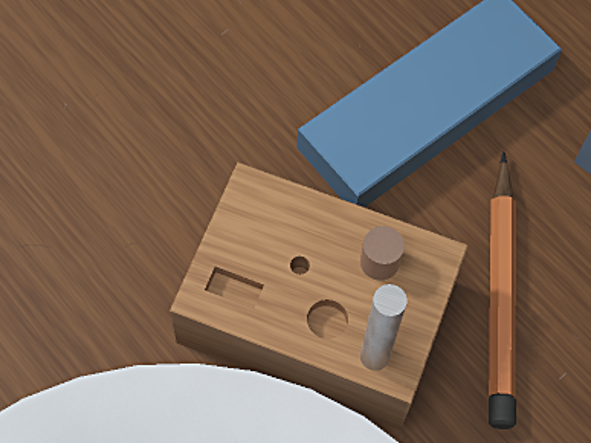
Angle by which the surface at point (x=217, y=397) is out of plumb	63°
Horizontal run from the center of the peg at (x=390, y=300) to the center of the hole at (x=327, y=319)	2 centimetres
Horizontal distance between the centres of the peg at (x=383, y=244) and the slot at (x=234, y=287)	5 centimetres
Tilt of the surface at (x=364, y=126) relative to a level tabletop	0°
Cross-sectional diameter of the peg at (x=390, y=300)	1 centimetre
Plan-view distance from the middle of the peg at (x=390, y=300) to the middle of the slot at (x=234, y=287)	5 centimetres
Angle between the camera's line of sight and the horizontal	66°
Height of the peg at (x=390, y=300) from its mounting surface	6 centimetres
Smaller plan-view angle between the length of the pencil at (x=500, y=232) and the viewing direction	1°
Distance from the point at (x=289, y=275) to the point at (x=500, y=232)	9 centimetres
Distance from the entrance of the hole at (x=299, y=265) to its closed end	1 centimetre
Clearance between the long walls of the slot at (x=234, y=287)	1 centimetre
